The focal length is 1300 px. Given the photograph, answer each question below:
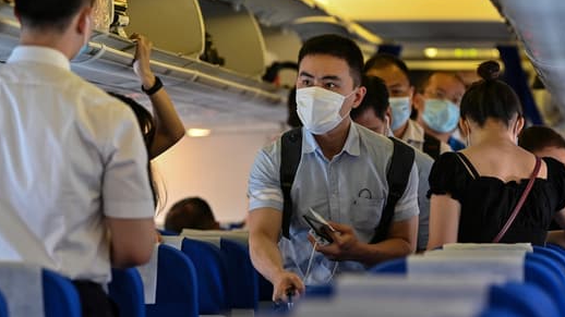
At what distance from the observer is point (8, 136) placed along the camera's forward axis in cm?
428

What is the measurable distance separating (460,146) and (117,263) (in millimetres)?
7210

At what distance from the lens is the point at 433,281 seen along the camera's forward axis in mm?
3031

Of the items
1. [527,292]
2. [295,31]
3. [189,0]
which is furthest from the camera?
[295,31]

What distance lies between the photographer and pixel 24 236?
4.26 metres

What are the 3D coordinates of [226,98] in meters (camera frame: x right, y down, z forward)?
(-0.59, -0.63, 13.57)

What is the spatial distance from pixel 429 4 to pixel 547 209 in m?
13.3

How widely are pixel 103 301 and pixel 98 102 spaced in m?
0.66

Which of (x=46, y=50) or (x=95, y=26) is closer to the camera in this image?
(x=46, y=50)

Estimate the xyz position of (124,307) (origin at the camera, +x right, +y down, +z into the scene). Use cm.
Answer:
(-60, 57, 499)

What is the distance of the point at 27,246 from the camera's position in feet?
13.9

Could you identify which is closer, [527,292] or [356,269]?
[527,292]

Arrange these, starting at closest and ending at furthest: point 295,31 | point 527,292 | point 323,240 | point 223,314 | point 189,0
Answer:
1. point 527,292
2. point 323,240
3. point 223,314
4. point 189,0
5. point 295,31

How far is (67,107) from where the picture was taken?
4199mm

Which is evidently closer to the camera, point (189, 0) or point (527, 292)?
point (527, 292)

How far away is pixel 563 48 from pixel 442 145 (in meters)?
1.77

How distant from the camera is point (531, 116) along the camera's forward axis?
72.8ft

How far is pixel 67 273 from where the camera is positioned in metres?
4.27

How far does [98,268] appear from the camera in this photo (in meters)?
4.34

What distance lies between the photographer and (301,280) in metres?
5.88

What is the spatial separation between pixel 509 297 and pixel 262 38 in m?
11.4

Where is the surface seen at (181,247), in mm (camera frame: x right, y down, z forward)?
(-564, 500, 7288)

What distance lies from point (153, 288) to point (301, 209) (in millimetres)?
805
